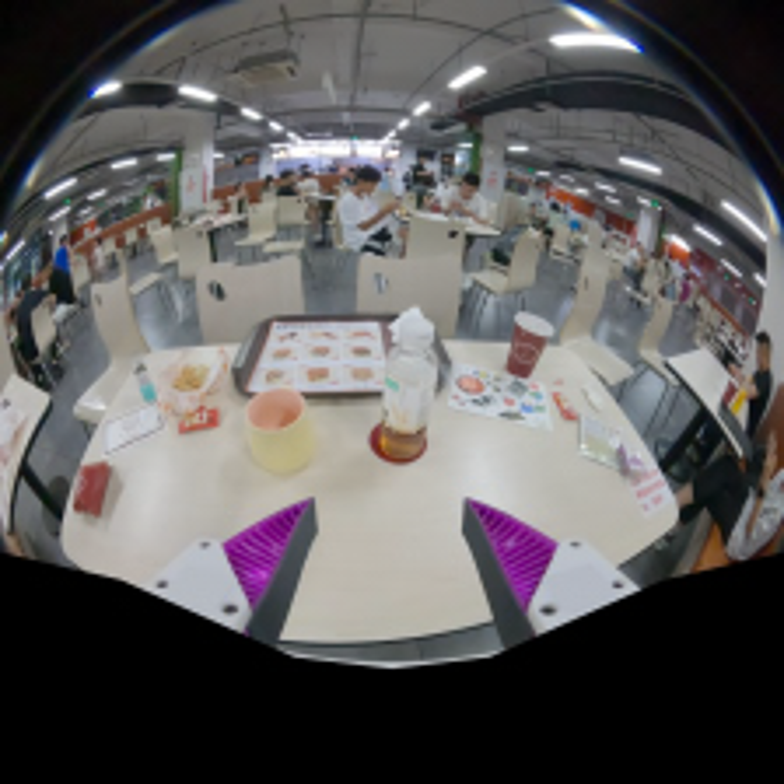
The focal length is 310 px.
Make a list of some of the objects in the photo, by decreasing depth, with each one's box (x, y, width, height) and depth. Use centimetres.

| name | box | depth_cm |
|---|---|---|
| beige chair | [276, 196, 32, 38] | 325.4 |
| beige chair | [234, 203, 42, 59] | 300.1 |
| beige chair | [150, 228, 28, 38] | 241.9 |
| beige chair | [469, 234, 70, 95] | 189.7 |
| beige chair | [406, 214, 60, 45] | 174.4 |
| beige chair | [560, 262, 74, 123] | 148.2 |
| beige chair | [357, 256, 105, 84] | 88.8 |
| beige chair | [196, 256, 108, 90] | 81.6 |
| sticker sheet | [248, 322, 137, 70] | 62.6 |
| brown serving tray | [231, 315, 221, 84] | 61.8 |
| sticker sheet | [448, 364, 105, 66] | 59.2 |
| dark red paper cup | [508, 312, 45, 66] | 57.6 |
| bowl of fries | [158, 346, 70, 70] | 49.6 |
| small teal bottle | [136, 364, 22, 38] | 47.0 |
| red sauce packet | [178, 406, 42, 28] | 46.3 |
| yellow cup | [245, 388, 70, 84] | 44.9 |
| clear plastic bottle | [382, 315, 56, 143] | 35.1 |

